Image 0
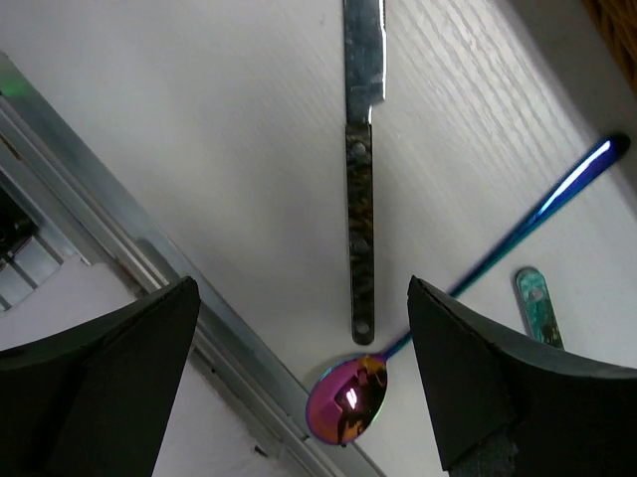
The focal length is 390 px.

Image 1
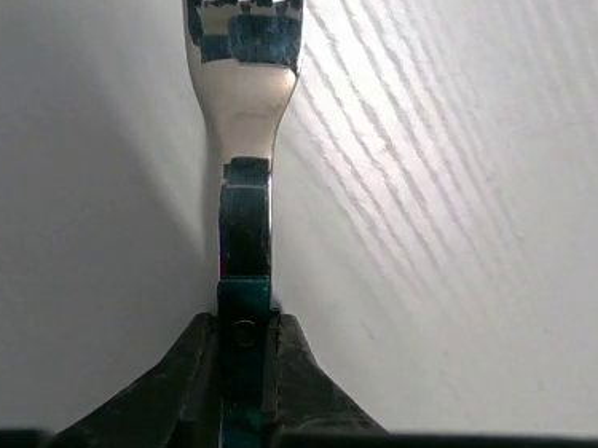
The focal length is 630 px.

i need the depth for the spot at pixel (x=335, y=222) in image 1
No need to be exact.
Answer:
around 6 inches
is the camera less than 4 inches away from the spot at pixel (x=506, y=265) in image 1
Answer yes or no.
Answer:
no
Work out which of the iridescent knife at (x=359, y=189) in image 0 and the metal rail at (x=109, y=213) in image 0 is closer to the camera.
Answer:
the iridescent knife
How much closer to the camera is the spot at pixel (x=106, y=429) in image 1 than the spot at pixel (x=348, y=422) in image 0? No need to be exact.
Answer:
5 inches
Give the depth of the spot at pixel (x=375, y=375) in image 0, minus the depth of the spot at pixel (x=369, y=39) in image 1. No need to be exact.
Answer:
3 inches
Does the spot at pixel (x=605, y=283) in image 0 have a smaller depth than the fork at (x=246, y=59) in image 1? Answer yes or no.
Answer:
no
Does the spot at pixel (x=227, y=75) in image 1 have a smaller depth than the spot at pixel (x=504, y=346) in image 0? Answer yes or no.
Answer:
no
